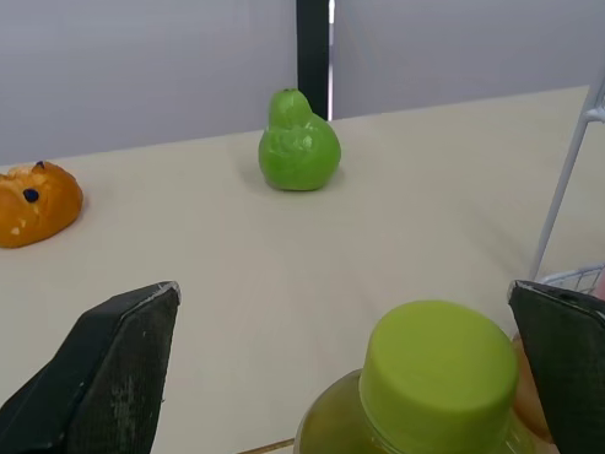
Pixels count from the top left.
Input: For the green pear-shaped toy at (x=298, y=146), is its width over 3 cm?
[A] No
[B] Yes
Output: B
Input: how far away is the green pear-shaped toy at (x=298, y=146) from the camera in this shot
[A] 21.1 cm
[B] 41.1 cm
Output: B
